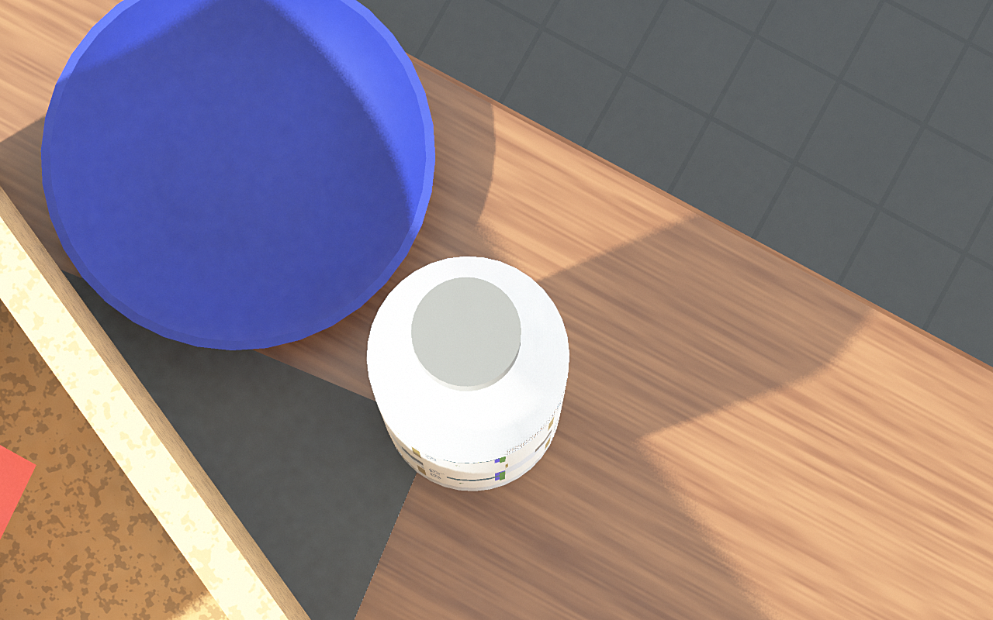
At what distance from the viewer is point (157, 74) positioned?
102.8 cm

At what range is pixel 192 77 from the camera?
1032 millimetres

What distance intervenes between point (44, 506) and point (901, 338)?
11.37 inches

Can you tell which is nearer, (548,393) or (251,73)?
(548,393)

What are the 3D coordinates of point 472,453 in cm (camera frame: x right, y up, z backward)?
(-0.7, -4.1, -88.7)

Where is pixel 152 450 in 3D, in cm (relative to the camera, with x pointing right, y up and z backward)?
(-9.5, -3.9, -84.9)

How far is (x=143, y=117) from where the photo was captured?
1.029m

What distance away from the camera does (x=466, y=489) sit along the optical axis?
1012mm

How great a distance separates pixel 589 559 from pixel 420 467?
0.235ft

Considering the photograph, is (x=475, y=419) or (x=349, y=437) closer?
(x=475, y=419)

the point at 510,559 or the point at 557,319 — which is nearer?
the point at 557,319

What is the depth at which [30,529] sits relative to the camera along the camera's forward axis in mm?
1013

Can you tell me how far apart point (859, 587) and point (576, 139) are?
0.786m

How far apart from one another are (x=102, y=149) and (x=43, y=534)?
128mm

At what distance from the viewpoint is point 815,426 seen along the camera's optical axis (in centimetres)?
102.2

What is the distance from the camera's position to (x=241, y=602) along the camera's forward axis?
84.3cm

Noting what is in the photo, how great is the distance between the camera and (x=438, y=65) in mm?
1780
